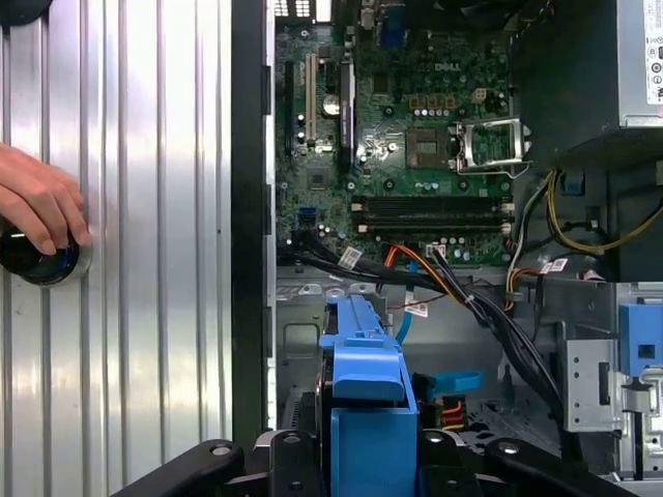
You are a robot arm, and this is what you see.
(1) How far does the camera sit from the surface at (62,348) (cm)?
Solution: About 42.4 cm from the camera.
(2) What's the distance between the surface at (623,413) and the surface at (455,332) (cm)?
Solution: Around 17.5 cm.
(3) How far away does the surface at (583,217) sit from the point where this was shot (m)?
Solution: Approximately 0.429 m.
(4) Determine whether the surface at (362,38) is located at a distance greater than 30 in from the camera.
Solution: No.
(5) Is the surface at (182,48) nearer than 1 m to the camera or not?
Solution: Yes.
